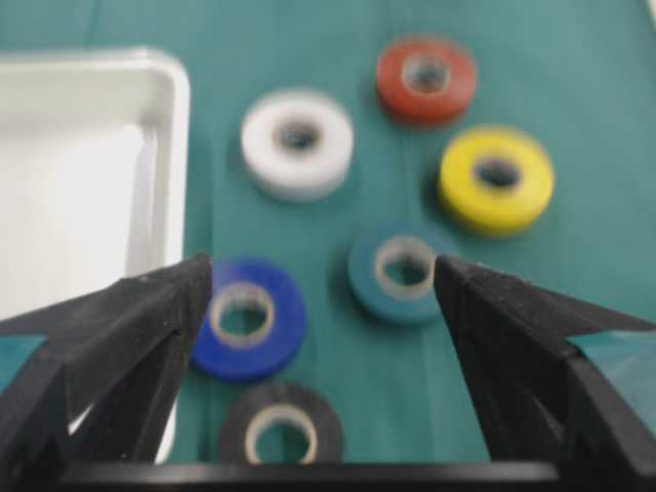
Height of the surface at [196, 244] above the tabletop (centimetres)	0.0
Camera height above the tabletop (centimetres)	36.9
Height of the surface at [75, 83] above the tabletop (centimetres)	3.6
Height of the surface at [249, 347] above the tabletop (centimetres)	1.7
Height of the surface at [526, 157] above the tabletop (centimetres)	2.0
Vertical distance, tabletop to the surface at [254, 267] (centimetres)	1.8
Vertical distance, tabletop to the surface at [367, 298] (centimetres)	1.8
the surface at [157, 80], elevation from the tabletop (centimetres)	4.0
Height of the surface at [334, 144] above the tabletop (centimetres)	1.8
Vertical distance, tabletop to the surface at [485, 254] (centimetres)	0.0
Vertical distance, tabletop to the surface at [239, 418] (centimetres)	1.8
